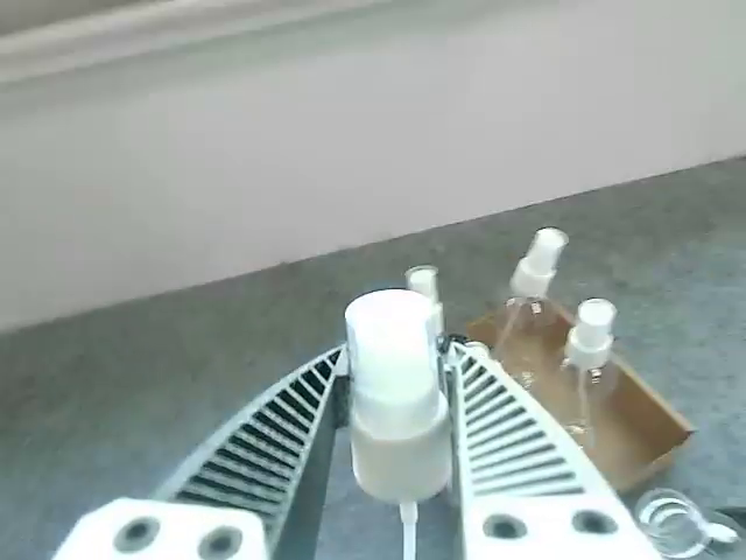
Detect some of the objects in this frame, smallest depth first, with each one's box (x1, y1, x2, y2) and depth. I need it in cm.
clear plastic bottle: [550, 299, 618, 449]; 31.6 cm
clear plastic bottle: [634, 489, 717, 560]; 33.4 cm
clear plastic bottle: [493, 228, 568, 390]; 35.9 cm
brown cardboard box: [467, 303, 694, 491]; 37.9 cm

